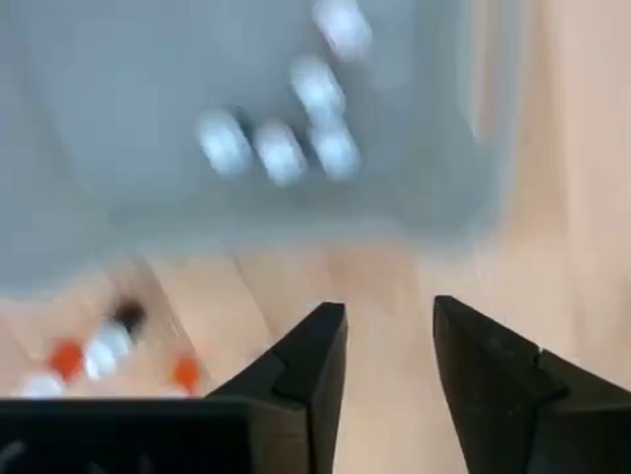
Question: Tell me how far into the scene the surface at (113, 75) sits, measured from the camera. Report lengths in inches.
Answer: Depth: 7.9 inches.

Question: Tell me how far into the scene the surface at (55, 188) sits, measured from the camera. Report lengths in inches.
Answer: Depth: 8.8 inches.

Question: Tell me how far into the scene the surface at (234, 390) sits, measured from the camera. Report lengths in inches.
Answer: Depth: 2.4 inches.

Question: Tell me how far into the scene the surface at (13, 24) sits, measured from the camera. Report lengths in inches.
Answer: Depth: 7.6 inches.

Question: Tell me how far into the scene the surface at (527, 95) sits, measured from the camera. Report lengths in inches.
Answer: Depth: 8.1 inches.

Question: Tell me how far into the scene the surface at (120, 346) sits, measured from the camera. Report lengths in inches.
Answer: Depth: 8.9 inches.

